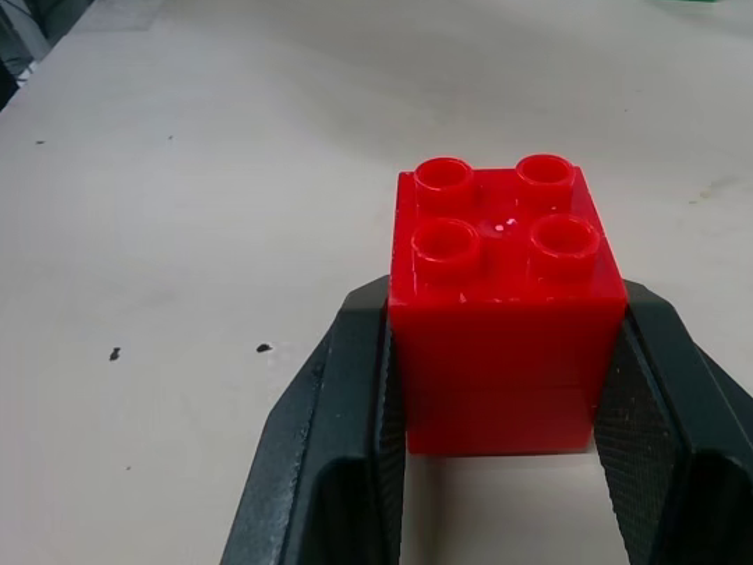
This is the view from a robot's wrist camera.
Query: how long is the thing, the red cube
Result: The object referred to as the red cube is roughly 4.6 centimeters long.
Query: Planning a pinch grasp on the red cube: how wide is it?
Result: A gripper closing on the red cube needs an opening of about 3.0 centimeters.
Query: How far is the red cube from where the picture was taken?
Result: The camera is separated from the red cube by 6.9 centimeters.
